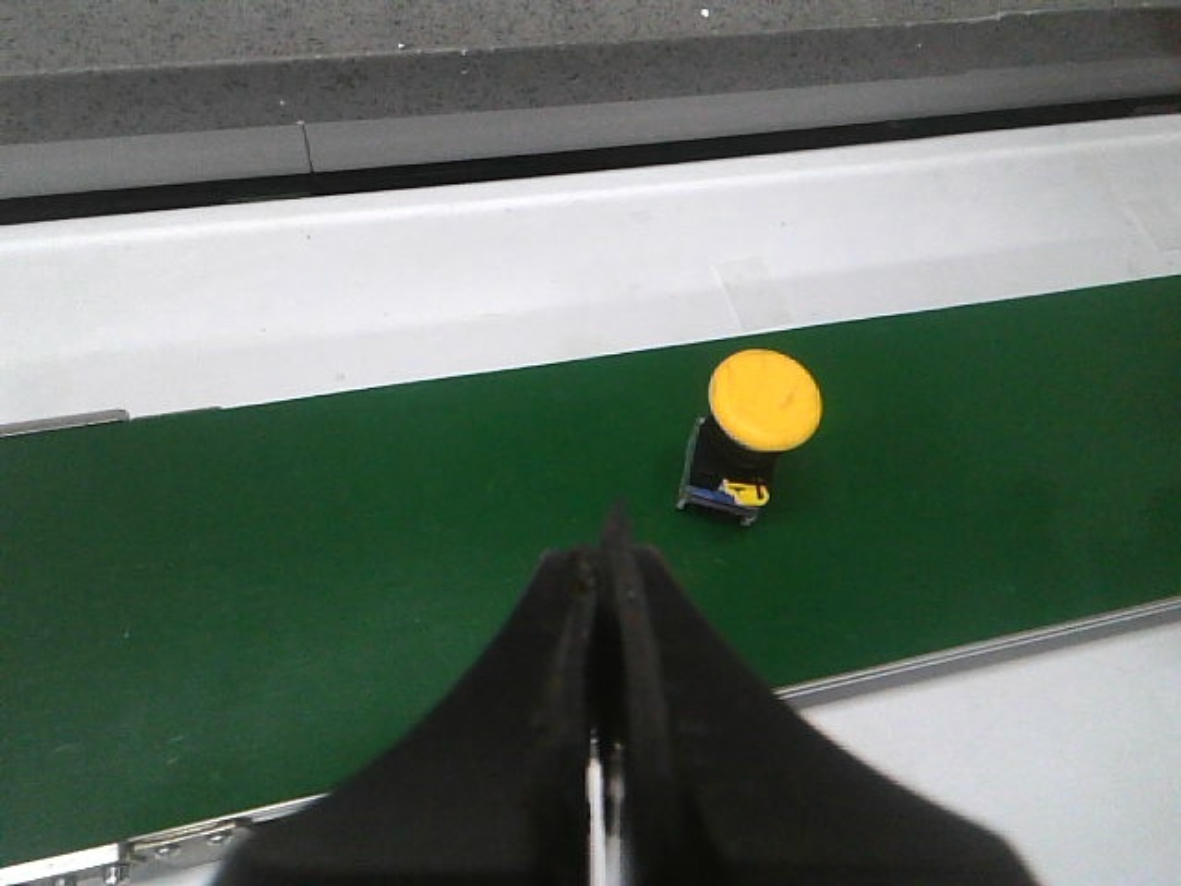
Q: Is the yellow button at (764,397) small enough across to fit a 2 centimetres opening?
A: Nope.
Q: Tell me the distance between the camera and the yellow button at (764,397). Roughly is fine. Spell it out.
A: Thirty centimetres.
